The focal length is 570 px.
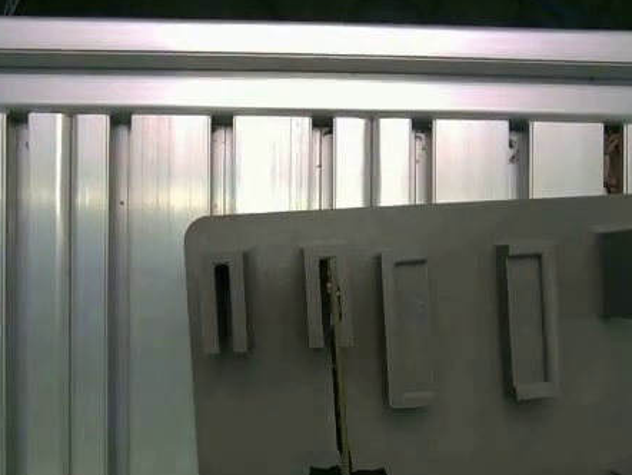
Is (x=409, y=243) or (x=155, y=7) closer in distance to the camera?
(x=409, y=243)

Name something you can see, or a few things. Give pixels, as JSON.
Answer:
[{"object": "stick", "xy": [341, 382]}]

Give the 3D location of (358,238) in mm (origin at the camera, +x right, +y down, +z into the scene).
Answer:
(16, 1, 216)

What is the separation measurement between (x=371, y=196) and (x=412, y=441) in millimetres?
97

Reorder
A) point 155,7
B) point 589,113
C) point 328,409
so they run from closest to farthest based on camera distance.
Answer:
point 328,409 < point 589,113 < point 155,7

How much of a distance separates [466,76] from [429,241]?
7.1 centimetres

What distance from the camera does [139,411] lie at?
217mm

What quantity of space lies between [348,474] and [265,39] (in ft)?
0.542

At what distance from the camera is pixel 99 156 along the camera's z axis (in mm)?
224

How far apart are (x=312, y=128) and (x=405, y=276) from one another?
2.82 inches

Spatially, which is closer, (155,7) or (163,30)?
(163,30)

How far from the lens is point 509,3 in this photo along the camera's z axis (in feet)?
3.614

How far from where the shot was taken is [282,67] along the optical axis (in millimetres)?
233

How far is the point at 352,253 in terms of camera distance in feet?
0.707

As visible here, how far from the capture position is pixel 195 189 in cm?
22.4

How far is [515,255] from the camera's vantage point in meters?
0.210

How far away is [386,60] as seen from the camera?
0.230 metres

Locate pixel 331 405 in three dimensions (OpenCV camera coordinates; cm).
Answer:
(0.6, 6.4, 21.2)
